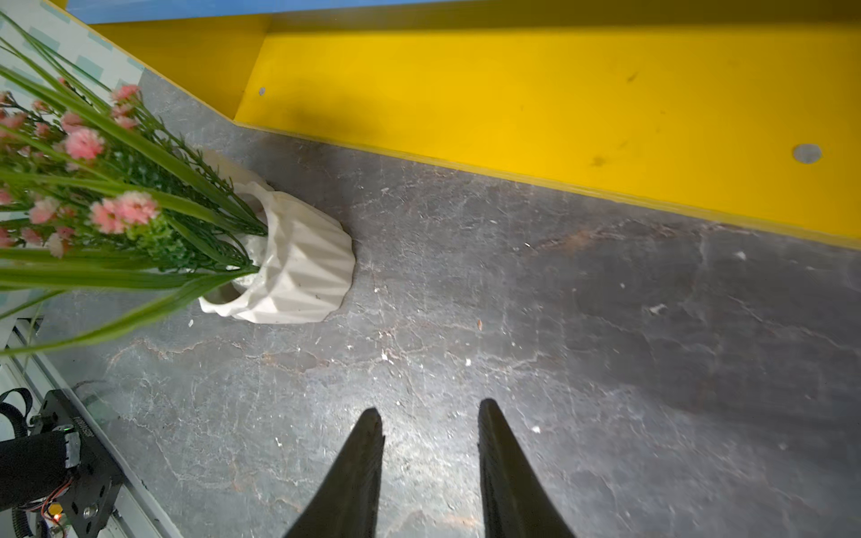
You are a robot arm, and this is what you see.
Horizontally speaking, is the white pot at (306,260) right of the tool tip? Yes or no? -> No
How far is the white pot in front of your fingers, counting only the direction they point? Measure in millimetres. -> About 120 millimeters.
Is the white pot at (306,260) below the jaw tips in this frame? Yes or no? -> No.
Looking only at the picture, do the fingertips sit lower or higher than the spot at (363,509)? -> Higher.
